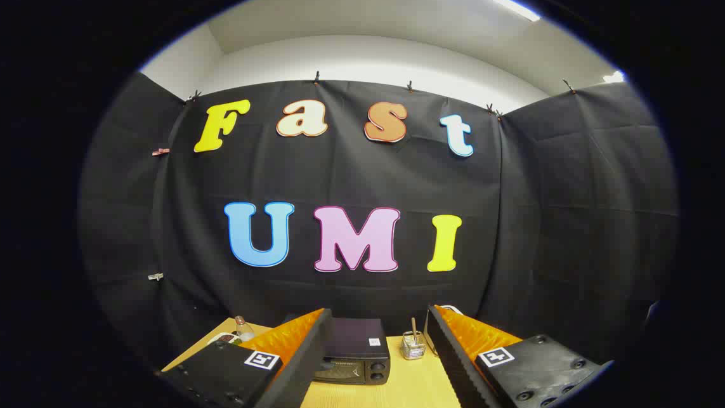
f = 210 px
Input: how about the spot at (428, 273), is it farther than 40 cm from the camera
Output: yes
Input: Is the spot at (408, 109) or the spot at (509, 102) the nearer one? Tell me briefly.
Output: the spot at (408, 109)
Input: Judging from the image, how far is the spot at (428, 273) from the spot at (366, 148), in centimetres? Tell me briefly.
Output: ~71.7 cm
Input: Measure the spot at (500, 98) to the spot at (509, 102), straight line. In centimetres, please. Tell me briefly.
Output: approx 9.6 cm
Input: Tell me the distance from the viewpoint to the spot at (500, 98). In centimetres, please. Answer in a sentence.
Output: I'd estimate 126.3 cm.
